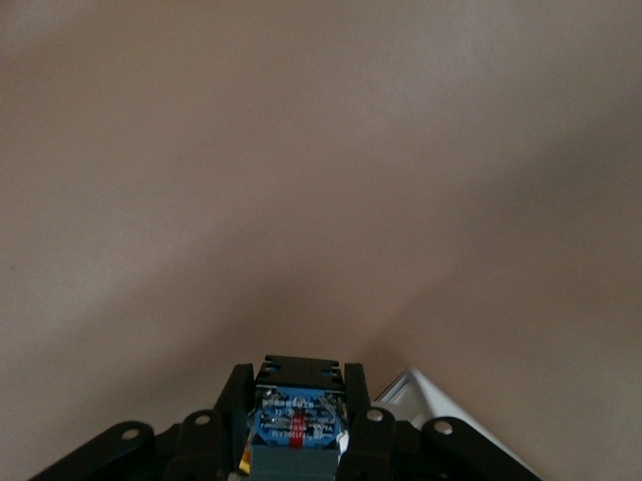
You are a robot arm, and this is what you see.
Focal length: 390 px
Prompt: how far is it point [595, 328] to the blue label located at [298, 421]
(Unit: metres) Reply in plain English.
Response: The actual distance between point [595, 328] and the blue label located at [298, 421] is close to 0.491 metres.

Prompt: Which lies at the greater depth: the blue label located at [298, 421] or point [530, 288]? Reply in plain English.
Response: Between the blue label located at [298, 421] and point [530, 288], the object deeper in the scene is point [530, 288].

Prompt: What is the depth value of point [204, 330] (metres)? Reply in plain English.
Response: The estimated depth of point [204, 330] from the camera is 0.485 metres.

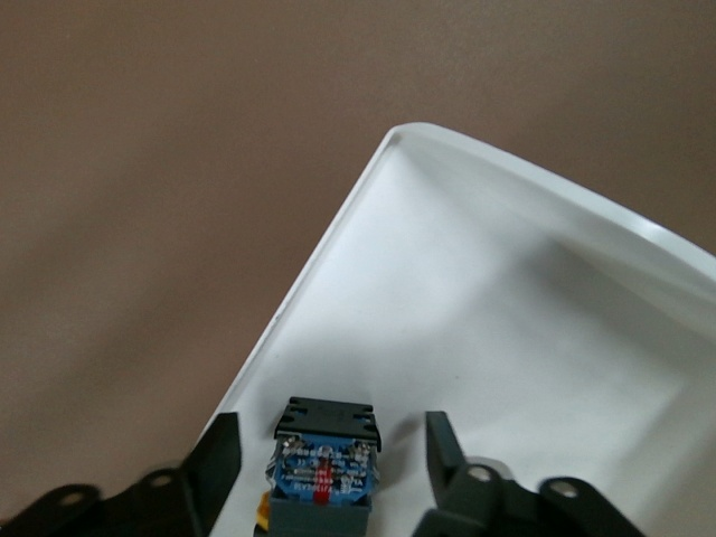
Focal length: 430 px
Prompt: how far is it point [582, 410] to the shallow white tray located at [336, 224]
(Unit: metres) Reply in plain English.
Response: The actual distance between point [582, 410] and the shallow white tray located at [336, 224] is close to 0.123 metres.

Prompt: Which lies at the greater depth: point [366, 194] or point [510, 77]? Reply in plain English.
Response: Between point [366, 194] and point [510, 77], the object deeper in the scene is point [510, 77].

Prompt: What is the depth value of the button located at [324, 464] (metres)? Reply in plain English.
Response: The estimated depth of the button located at [324, 464] from the camera is 0.143 metres.

